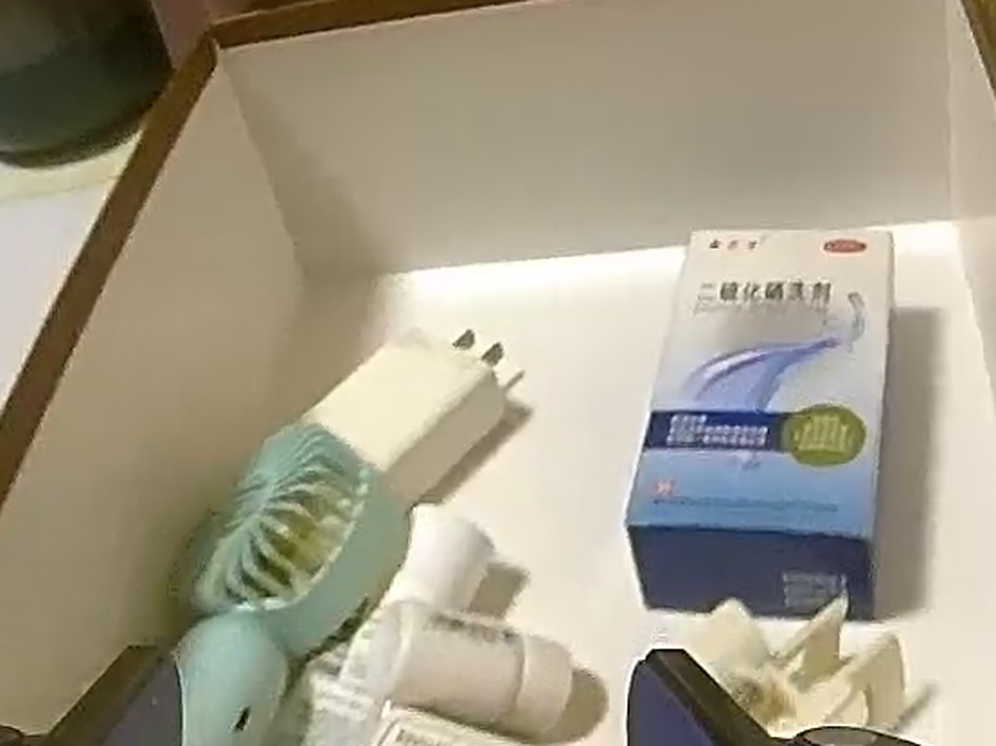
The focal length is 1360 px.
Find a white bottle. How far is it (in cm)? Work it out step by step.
Pixel: (453, 666)
Opposite edges: (357, 636), (573, 699)
Size in pixels = √((573 − 357)² + (699 − 636)²) = 225 px
True size ≈ 5.8 cm
Distance from the camera = focal length × true size ÷ size in pixels = 1360 × 5.8 ÷ 225 = 35.1 cm
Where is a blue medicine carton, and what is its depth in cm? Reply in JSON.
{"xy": [752, 495], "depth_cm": 33.7}
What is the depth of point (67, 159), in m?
0.637
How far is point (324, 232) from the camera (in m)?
0.494
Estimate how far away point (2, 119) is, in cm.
62.4
